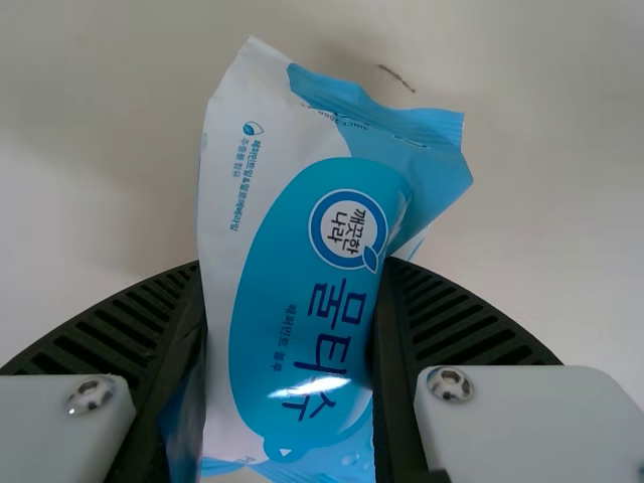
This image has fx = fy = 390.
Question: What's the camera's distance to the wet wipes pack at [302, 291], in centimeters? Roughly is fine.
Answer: 10 centimeters.

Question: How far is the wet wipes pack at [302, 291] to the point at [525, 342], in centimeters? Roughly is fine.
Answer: 5 centimeters.

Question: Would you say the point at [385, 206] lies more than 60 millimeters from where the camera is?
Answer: Yes.

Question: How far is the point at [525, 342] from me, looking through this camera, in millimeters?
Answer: 82 millimeters.

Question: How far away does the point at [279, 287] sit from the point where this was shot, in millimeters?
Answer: 104 millimeters.

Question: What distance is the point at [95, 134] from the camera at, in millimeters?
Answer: 153 millimeters.

